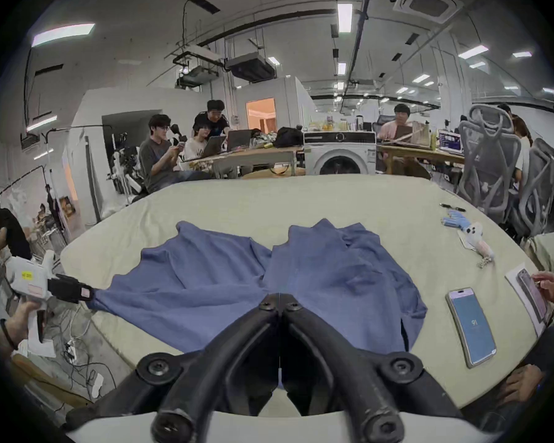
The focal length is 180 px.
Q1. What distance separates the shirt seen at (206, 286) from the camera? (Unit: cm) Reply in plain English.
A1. Along the camera's viewing axis, the shirt seen at (206, 286) is 29.4 cm out.

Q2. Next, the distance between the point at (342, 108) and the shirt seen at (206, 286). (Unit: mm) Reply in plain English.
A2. The direct distance between the point at (342, 108) and the shirt seen at (206, 286) works out to 8611 mm.

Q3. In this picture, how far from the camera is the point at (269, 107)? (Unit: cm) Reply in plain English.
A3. Seen from the camera, the point at (269, 107) lies at a depth of 538.9 cm.

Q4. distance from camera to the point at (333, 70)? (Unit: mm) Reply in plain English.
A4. From the lens, the point at (333, 70) is about 5286 mm away.

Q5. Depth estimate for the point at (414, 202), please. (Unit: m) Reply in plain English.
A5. The camera sees the point at (414, 202) at a depth of 0.541 m.

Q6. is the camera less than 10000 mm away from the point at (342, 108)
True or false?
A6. true

